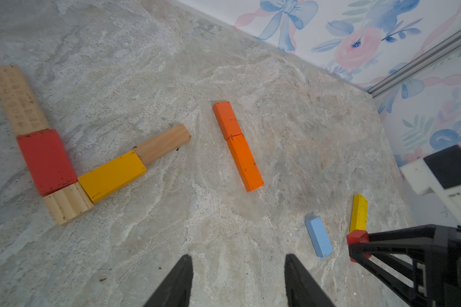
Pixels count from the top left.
| claw alignment to the red block near (46, 161) | left 0.194 meters, up 0.004 meters |
| the yellow block near (112, 175) left/right from fingers | left 0.143 meters |
| the red block near (46, 161) distance to camera | 0.181 meters |
| the yellow block near (112, 175) forward distance from tips along the gripper's axis | 0.112 meters |
